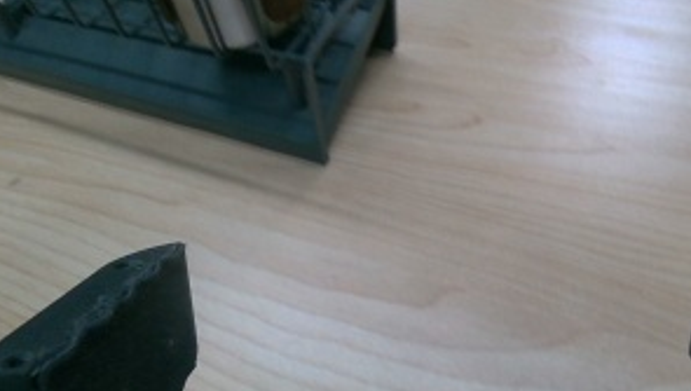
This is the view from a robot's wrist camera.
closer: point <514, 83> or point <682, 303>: Point <682, 303>
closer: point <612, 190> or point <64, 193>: Point <612, 190>
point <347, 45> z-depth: 25.7 centimetres
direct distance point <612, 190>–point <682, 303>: 5.8 centimetres
